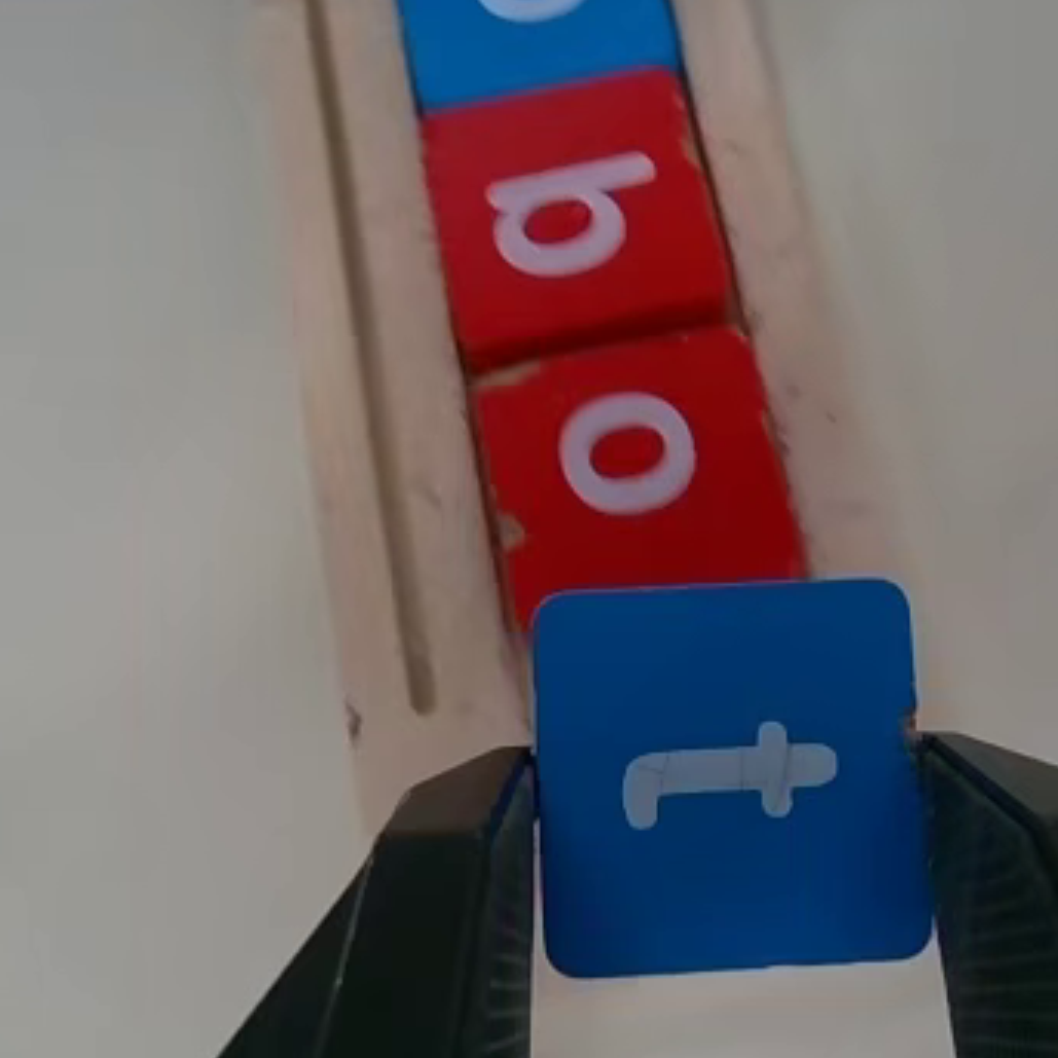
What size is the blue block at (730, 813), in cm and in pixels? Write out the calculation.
Actual span ~ 3.1 cm
Edges: (717, 588), (740, 966)
Span in pixels = sqrt((740 - 717)**2 + (966 - 588)**2) = 379 px
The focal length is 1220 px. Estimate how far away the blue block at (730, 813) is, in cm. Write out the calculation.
Depth = focal length * actual span / span in pixels = 1220 * 3.1 / 379 = 10.0 cm
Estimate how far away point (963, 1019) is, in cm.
9.0
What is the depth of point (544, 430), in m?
0.130
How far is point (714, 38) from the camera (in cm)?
14.8
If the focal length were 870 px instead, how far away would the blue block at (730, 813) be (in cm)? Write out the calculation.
Depth = focal length * actual span / span in pixels = 870 * 3.1 / 379 = 7.1 cm
